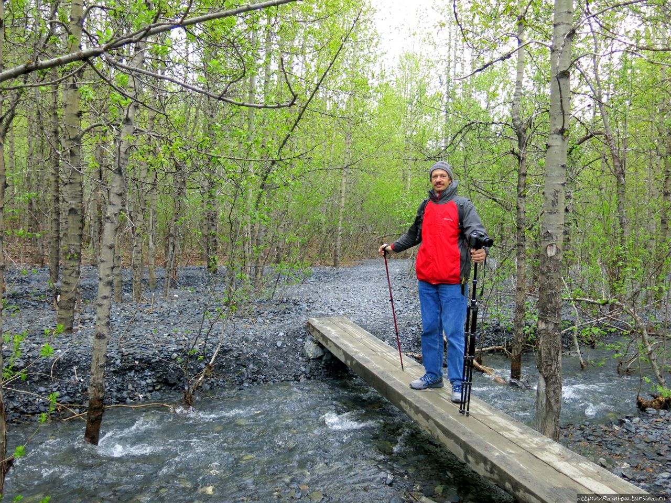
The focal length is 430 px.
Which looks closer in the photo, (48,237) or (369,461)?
(369,461)

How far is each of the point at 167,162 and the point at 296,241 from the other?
4.70 m

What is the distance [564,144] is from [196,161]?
15.6 feet

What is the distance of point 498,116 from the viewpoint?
14.6 meters

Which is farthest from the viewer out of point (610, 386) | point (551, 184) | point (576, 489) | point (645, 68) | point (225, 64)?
point (645, 68)

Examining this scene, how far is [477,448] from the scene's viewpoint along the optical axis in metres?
3.32

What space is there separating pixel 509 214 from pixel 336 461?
499 cm

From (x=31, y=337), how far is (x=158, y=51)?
516 cm

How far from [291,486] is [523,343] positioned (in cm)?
524

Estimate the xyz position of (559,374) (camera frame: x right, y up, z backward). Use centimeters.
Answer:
(202, -111, -390)

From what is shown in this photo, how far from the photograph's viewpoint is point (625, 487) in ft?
8.89

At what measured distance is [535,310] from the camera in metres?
7.27

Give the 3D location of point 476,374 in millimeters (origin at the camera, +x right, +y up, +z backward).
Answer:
(2341, -2045, -7203)

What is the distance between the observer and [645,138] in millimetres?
9688

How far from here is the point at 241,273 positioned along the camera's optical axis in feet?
19.7

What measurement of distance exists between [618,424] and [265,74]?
30.8 ft

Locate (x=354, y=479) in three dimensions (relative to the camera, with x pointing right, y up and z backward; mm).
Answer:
(180, -2141, -4070)

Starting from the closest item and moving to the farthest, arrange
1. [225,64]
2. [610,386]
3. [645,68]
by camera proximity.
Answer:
[225,64] < [610,386] < [645,68]

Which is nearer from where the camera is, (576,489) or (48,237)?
(576,489)

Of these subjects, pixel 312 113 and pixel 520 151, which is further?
pixel 312 113

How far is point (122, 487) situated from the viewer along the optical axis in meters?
3.92

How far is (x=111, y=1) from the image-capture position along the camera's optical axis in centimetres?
451

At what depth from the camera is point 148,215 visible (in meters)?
10.7
